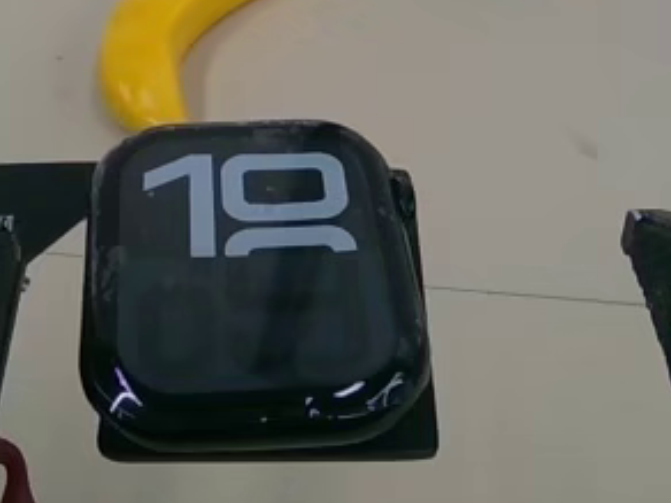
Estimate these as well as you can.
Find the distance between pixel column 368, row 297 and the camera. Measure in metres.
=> 0.10m
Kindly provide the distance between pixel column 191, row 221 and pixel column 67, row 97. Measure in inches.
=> 11in
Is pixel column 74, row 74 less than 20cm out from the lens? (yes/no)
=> no
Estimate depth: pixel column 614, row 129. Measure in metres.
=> 0.36m
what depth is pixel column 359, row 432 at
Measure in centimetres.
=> 9cm
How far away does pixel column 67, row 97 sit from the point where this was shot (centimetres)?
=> 36cm
